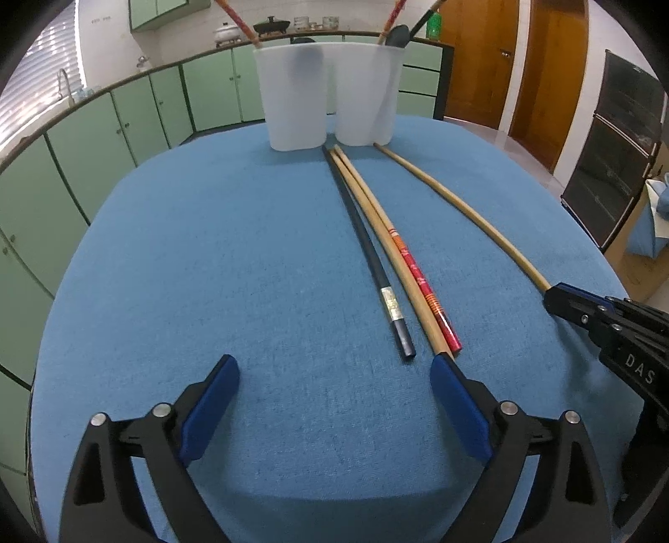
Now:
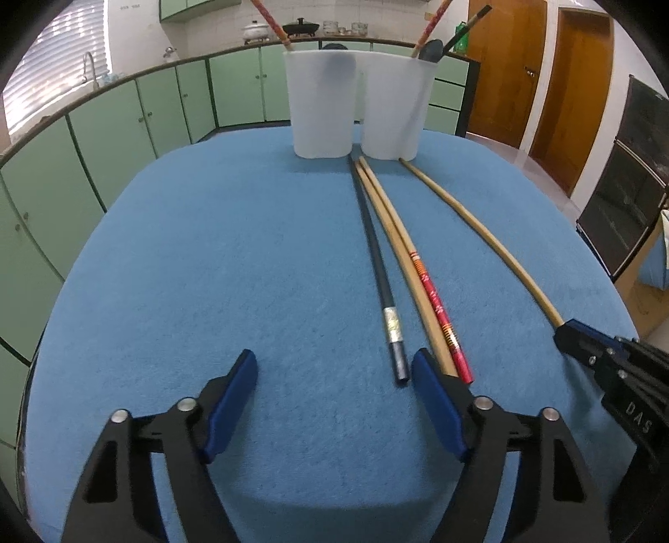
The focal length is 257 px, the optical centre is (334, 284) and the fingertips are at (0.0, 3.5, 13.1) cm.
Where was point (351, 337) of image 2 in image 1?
[337, 314]
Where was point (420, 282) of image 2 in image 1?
[401, 257]
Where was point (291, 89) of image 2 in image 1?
[263, 86]
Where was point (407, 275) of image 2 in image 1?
[389, 251]
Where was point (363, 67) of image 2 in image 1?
[331, 58]
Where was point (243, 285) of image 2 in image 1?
[230, 277]
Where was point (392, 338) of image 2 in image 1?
[393, 317]
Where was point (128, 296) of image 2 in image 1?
[120, 298]
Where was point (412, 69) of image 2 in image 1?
[380, 56]
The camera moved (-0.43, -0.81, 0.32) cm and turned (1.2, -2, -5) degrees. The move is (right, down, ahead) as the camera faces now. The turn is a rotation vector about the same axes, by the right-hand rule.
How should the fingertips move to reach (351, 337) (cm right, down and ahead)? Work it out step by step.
Same point in image 1: (337, 314)
Lens distortion: small
With the camera's turn undone = (337, 314) rotated by (-1.2, 2, 5) degrees = (343, 320)
Parallax in y = 320 - 337 = -17 px
Pixels from centre = 320 - 284 = 36 px
Depth = (focal length * move down - pixels from centre * move ahead) / parallax = (257 * (-0.81) - 36 * 0.32) / (-17) = (-208.17 - 11.52) / (-17) = -219.69 / (-17) = 12.9 cm
Right of the camera = (x - centre x) * depth / focal length = (351 - 334) * 12.9 / 257 = 0.9 cm
Down from the camera = (y - centre y) * depth / focal length = (337 - 284) * 12.9 / 257 = 2.7 cm
From the fingertips = (right, down, depth) - fingertips = (0.9, 2.7, 12.9) - (0.0, 3.5, 13.1) = (0.9, -0.8, -0.2) cm
Is that point where the fingertips would close? yes
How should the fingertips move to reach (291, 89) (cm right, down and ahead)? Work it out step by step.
Same point in image 1: (263, 86)
Lens distortion: too large to triangulate
Depth ≈ 19.0 cm
Right of the camera ≈ -4.1 cm
Down from the camera ≈ -18.6 cm
From the fingertips = (right, down, depth) - fingertips = (-4.1, -18.6, 19.0) - (0.0, 3.5, 13.1) = (-4.1, -22.1, 5.9) cm
Is that point where the fingertips would close? no
